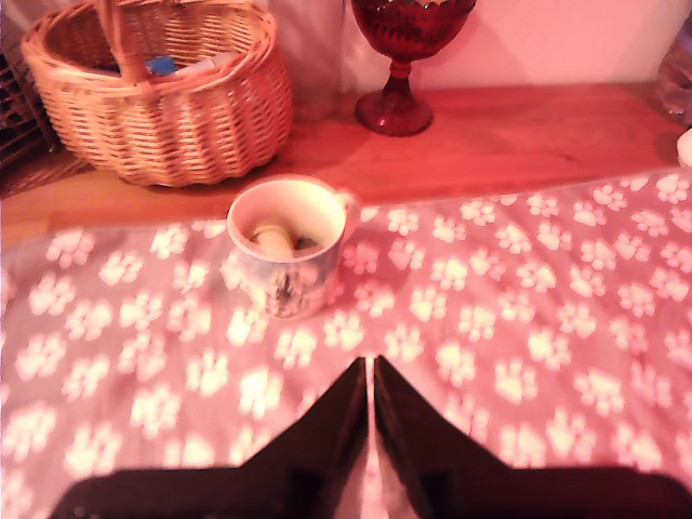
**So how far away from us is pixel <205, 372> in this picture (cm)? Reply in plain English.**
The z-distance from the camera to pixel <205, 372> is 35.0 cm.

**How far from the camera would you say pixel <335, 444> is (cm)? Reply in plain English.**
Looking through the camera, pixel <335, 444> is about 8.3 cm away.

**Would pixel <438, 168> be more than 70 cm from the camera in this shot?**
No

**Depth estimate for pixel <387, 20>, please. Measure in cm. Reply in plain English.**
Pixel <387, 20> is at a depth of 46.7 cm.

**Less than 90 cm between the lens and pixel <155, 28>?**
Yes

